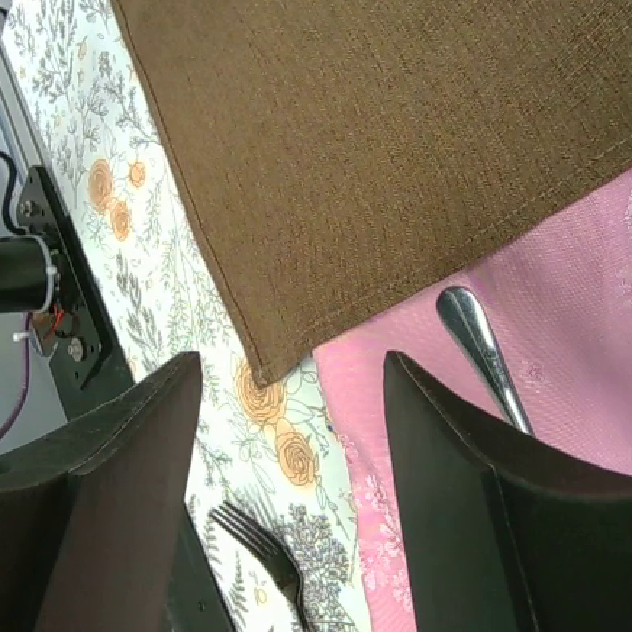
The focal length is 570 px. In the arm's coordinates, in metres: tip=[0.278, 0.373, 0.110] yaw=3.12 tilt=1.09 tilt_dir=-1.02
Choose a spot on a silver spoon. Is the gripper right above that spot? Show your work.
Silver spoon: at (480, 351)
Spot straight below the gripper: (463, 338)
Gap right in the image ≈ 0.006 m
Gap up in the image ≈ -0.004 m
Image right, in the arm's axes = (cos(yaw), sin(yaw)) = (cos(3.12), sin(3.12)) = (-1.000, 0.022)
Image up, in the arm's axes = (-sin(yaw), cos(yaw)) = (-0.022, -1.000)
Move = gap right × image right + gap up × image up = 0.006 × (-1.000, 0.022) + (-0.004) × (-0.022, -1.000) = (-0.006, 0.004) m
Target = tip + move = (0.278, 0.373) + (-0.006, 0.004) = (0.272, 0.377) m
Distance to move = √((-0.006)² + 0.004²) = 0.007 m
Lined up (within 0.02 m)? 0.007 < 0.02, so yes
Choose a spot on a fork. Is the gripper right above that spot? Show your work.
Fork: at (264, 542)
Spot straight below the gripper: (463, 338)
Gap right in the image ≈ -0.118 m
Gap up in the image ≈ -0.120 m
Image right, in the arm's axes = (cos(yaw), sin(yaw)) = (cos(3.12), sin(3.12)) = (-1.000, 0.022)
Image up, in the arm's axes = (-sin(yaw), cos(yaw)) = (-0.022, -1.000)
Move = gap right × image right + gap up × image up = -0.118 × (-1.000, 0.022) + (-0.120) × (-0.022, -1.000) = (0.121, 0.117) m
Target = tip + move = (0.278, 0.373) + (0.121, 0.117) = (0.399, 0.490) m
Distance to move = √(0.121² + 0.117²) = 0.168 m
Lined up (within 0.02 m)? 0.168 ≥ 0.02, so no
